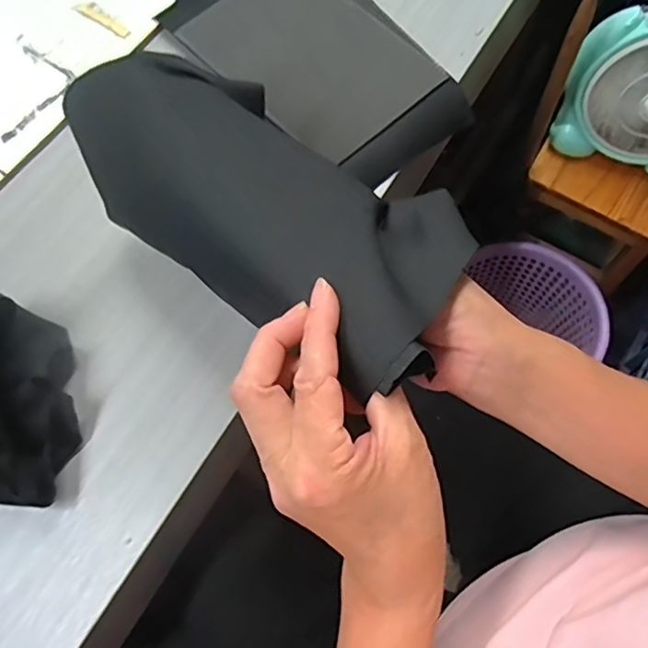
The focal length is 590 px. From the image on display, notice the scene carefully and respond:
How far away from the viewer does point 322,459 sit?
0.801 ft

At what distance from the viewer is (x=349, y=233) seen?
307 millimetres

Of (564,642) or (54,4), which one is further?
(54,4)

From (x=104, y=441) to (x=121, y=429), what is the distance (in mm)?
14

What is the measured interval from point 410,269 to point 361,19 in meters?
0.366

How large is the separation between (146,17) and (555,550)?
59.3 cm

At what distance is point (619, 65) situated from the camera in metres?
0.775

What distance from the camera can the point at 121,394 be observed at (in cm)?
45.8

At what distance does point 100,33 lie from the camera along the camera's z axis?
56.8 centimetres

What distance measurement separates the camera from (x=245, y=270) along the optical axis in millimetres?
313

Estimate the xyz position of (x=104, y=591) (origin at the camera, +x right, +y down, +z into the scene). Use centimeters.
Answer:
(-15.0, 18.2, 40.1)

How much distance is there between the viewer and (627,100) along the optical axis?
78.3 centimetres

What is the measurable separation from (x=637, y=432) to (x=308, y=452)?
0.663ft

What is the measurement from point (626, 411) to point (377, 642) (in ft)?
0.591

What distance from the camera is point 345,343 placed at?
28.0cm

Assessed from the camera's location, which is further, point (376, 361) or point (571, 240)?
point (571, 240)

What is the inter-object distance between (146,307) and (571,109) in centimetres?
66.1

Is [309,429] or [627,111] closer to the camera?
[309,429]

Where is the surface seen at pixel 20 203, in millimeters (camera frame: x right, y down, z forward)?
(-258, -102, 500)

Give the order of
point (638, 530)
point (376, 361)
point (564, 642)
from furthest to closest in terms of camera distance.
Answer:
point (638, 530), point (564, 642), point (376, 361)

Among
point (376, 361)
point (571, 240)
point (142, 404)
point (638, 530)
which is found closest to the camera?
point (376, 361)

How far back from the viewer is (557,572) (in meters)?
0.396

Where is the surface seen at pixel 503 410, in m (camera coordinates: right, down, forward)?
(0.102, 0.049, 0.335)
